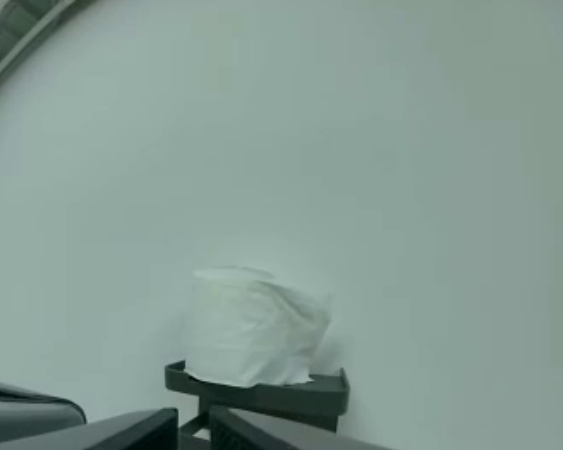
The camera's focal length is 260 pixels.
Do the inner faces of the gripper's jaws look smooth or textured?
The inner face that shows has a dark, textured pattern.
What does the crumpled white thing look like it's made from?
Thin, soft paper
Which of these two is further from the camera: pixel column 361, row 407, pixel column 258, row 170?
pixel column 258, row 170
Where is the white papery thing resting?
It is sitting on a small dark shelf with a raised rim, in front of a pale wall.
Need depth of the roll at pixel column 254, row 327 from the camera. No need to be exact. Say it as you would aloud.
one hundred ninety-nine millimetres
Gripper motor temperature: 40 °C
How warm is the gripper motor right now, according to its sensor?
The sensor says the gripper motor is at 40 °C.
